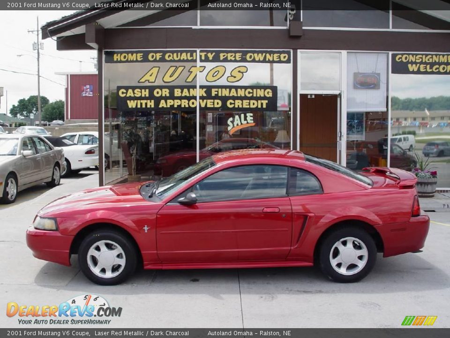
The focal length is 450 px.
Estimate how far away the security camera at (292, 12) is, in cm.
953.1
